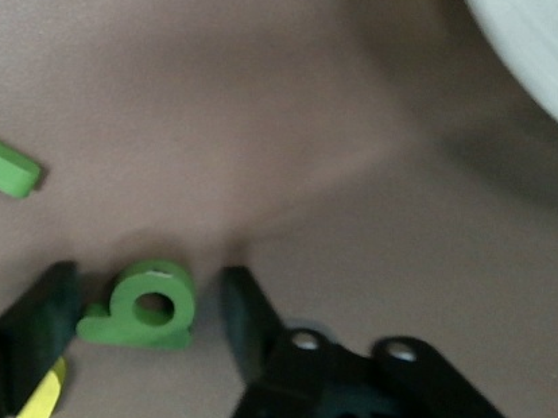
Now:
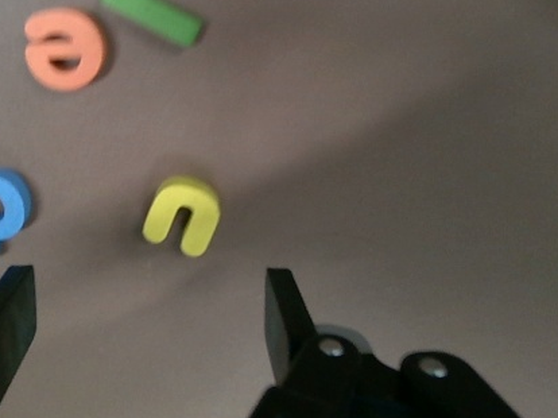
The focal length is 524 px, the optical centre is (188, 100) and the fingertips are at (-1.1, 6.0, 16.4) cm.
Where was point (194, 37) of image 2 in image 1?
[31, 185]
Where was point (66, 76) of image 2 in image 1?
out of view
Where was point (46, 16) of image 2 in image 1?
out of view
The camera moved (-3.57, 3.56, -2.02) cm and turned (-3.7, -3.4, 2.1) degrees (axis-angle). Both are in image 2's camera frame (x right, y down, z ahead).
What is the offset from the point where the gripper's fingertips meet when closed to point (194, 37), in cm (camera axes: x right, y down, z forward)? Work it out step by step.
Match in image 1: (31, 185)
Lens distortion: small
With the camera's turn undone = (31, 185) rotated by (3.7, 3.4, -2.1) degrees = (68, 155)
Parallax in x = 68 - 194 = -126 px
Pixels from centre = 68 - 188 = -120 px
Depth = (focal length * move right - pixels from centre * move ahead) / parallax = (524 * (-3.57) - (-120) * (-2.02)) / (-126) = (-1870.68 - 242.4) / (-126) = -2113.08 / (-126) = 16.8 cm
Right of the camera = (x - centre x) * depth / focal length = (194 - 188) * 16.8 / 524 = 0.2 cm
Down from the camera = (y - centre y) * depth / focal length = (37 - 100) * 16.8 / 524 = -2.0 cm
Offset = (right, down, depth) - fingertips = (0.2, -2.0, 16.8) - (-1.1, 6.0, 16.4) = (1.3, -8.0, 0.4) cm
Between the fingers? no
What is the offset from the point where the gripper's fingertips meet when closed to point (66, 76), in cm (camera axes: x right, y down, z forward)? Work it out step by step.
Match in image 1: out of view, so can't triangulate
Depth by eye ~ 16.7 cm
Right of the camera = (x - centre x) * depth / focal length = (66 - 188) * 16.7 / 524 = -3.9 cm
Down from the camera = (y - centre y) * depth / focal length = (76 - 100) * 16.7 / 524 = -0.8 cm
Offset = (right, down, depth) - fingertips = (-3.9, -0.8, 16.7) - (-1.1, 6.0, 16.4) = (-2.8, -6.8, 0.3) cm
Between the fingers? no
